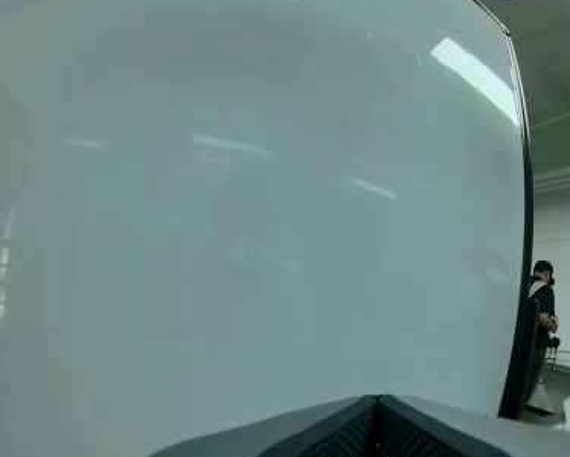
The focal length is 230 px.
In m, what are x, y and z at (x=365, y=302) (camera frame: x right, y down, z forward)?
(0.051, 0.048, 0.139)

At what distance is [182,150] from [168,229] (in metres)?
0.045

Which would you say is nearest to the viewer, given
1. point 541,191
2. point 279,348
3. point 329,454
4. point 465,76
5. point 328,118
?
point 329,454

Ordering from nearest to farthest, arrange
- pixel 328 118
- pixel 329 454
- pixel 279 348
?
1. pixel 329 454
2. pixel 279 348
3. pixel 328 118

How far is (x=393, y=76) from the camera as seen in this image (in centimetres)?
17.5

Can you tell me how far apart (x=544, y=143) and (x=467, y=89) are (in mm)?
3286

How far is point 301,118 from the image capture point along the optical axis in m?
0.153

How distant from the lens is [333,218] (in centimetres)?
14.5

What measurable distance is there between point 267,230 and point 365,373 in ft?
0.378

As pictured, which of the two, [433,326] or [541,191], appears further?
[541,191]

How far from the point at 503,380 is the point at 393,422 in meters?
0.223

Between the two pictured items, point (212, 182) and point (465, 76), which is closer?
point (212, 182)

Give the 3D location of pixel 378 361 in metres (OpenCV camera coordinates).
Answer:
(0.061, 0.093, 0.133)

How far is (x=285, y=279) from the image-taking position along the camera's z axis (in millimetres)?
135

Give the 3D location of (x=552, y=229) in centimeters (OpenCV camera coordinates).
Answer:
(309.6, -18.9, 156.2)

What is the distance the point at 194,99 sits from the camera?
0.469ft

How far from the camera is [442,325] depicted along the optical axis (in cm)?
14.4

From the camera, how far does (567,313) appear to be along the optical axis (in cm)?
109.6

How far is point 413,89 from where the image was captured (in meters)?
0.177

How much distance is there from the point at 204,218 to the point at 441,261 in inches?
6.72

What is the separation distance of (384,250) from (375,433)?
113 millimetres

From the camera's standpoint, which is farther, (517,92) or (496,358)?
(517,92)

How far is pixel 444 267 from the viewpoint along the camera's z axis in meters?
0.153
